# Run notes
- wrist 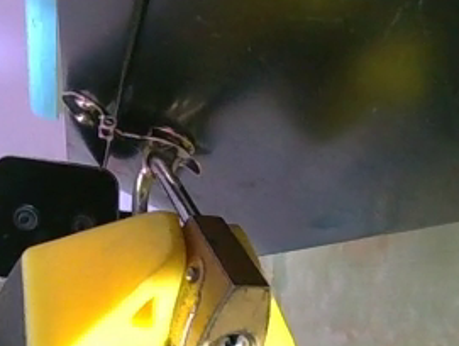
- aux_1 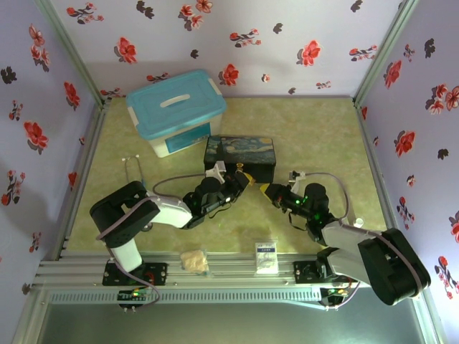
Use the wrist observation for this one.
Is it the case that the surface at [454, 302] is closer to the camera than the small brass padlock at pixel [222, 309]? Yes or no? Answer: no
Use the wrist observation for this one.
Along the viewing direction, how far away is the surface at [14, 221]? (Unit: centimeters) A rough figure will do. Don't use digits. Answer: twenty-one centimetres
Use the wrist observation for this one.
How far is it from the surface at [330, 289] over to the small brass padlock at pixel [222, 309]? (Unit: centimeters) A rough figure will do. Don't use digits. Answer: twenty-eight centimetres
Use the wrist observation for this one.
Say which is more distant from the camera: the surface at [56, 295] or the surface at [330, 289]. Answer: the surface at [330, 289]
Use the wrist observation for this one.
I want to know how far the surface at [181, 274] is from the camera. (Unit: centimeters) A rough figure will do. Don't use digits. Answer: twelve centimetres
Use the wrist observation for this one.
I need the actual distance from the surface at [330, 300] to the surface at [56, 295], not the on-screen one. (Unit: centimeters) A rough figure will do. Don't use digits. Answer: twenty-seven centimetres
